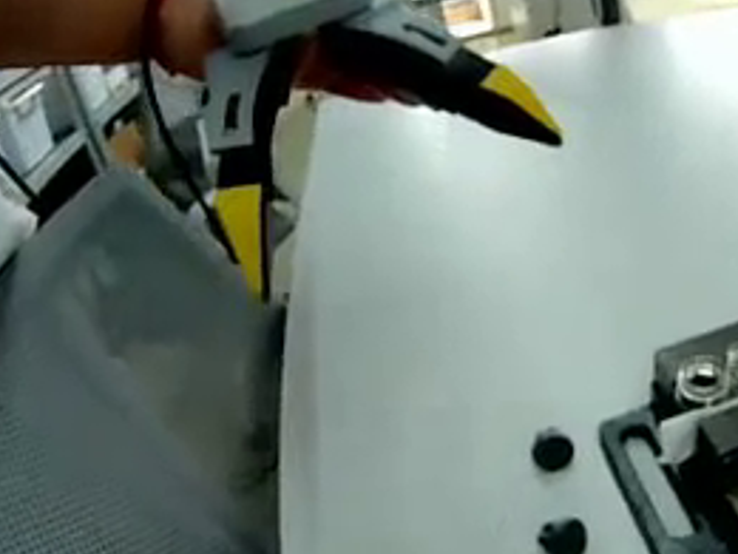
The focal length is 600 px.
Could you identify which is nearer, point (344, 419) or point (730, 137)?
point (344, 419)

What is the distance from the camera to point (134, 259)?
36.7 centimetres

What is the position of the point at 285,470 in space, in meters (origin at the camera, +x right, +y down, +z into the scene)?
(-0.048, 0.098, 0.304)

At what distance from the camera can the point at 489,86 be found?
0.275 m

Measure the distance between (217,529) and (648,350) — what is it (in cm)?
24.3

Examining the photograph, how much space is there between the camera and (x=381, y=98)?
1.175 ft

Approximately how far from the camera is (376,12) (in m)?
0.301

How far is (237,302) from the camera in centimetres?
41.1

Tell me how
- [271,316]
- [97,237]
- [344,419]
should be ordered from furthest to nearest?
[271,316] → [97,237] → [344,419]

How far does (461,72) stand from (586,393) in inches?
6.66

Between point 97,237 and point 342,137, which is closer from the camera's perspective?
point 97,237

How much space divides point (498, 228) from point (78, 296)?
28.5 cm

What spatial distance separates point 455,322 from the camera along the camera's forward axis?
0.353 meters

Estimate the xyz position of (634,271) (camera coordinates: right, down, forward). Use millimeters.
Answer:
(158, -4, 335)

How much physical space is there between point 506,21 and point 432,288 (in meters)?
3.579

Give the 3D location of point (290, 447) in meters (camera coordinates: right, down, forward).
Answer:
(-0.045, 0.089, 0.316)

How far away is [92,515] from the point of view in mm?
248

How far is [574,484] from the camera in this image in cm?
23.8

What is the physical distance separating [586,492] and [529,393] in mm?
67

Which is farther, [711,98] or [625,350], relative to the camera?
[711,98]

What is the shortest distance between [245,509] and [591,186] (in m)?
0.328

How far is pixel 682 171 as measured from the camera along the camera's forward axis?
1.339 feet

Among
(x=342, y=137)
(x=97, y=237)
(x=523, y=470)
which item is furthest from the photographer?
(x=342, y=137)
